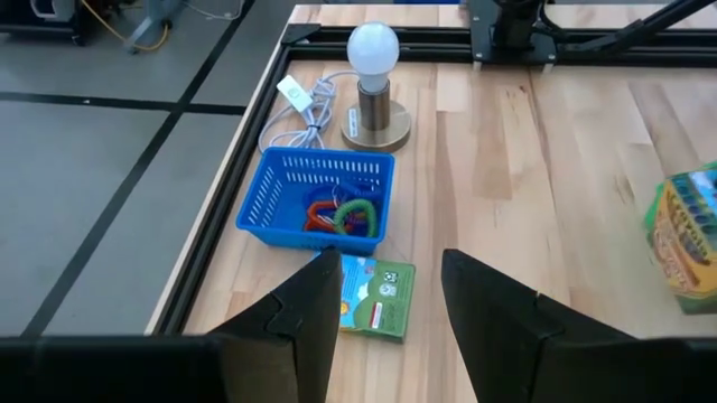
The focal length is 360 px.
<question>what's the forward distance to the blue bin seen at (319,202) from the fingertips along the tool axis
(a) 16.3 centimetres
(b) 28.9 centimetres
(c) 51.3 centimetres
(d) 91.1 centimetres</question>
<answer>(b)</answer>
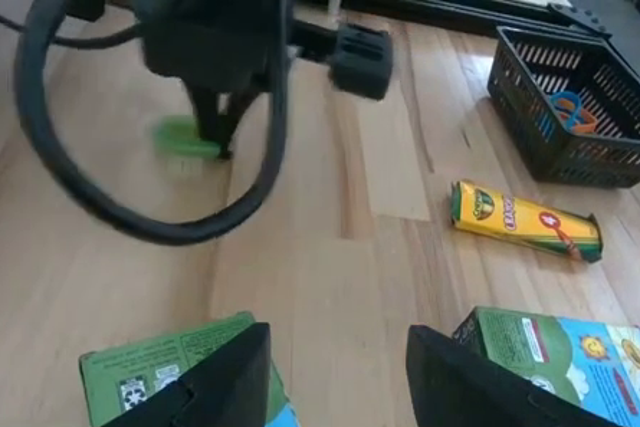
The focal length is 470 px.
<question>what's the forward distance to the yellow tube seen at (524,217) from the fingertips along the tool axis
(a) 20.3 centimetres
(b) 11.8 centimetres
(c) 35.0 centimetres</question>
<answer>(a)</answer>
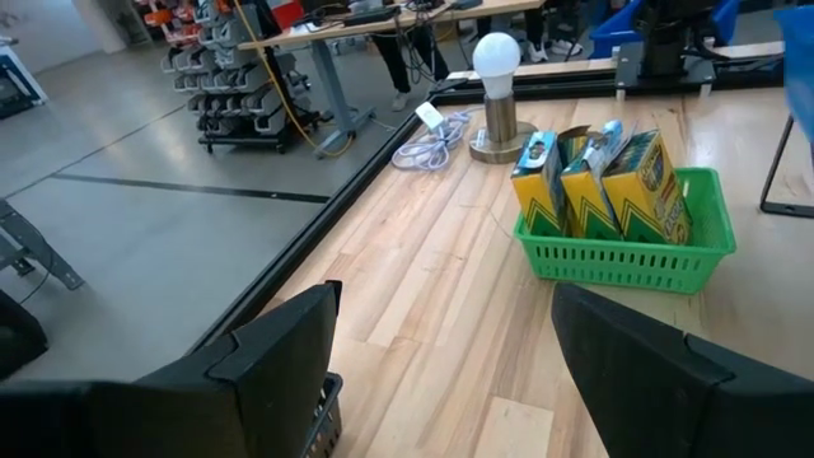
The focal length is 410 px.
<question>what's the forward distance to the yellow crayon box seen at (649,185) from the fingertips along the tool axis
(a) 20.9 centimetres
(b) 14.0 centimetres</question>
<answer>(a)</answer>
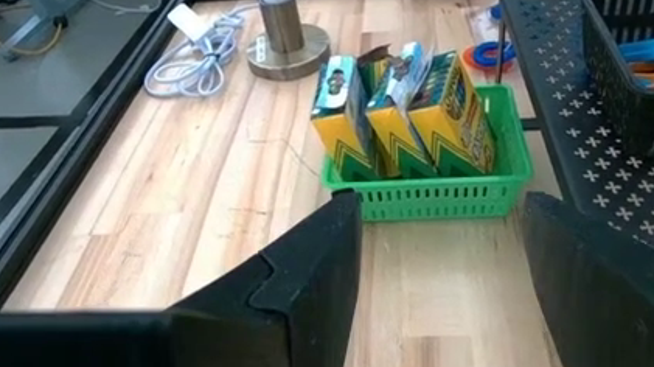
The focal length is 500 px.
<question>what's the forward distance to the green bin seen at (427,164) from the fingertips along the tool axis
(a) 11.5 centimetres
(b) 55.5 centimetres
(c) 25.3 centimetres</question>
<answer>(c)</answer>
